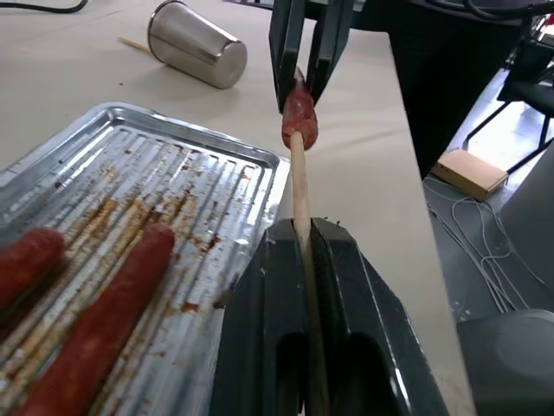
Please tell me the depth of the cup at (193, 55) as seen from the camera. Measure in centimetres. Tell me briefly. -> Approximately 33.8 centimetres.
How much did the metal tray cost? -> Can't tell from the photo.
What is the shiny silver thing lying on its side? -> A metal cup.
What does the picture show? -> Black gripper jaws hold a wooden stick with a piece of sausage at its end, while another gripper touches the sausage above a table with a ridged metal tray of sausages and a tipped-over metal cup.
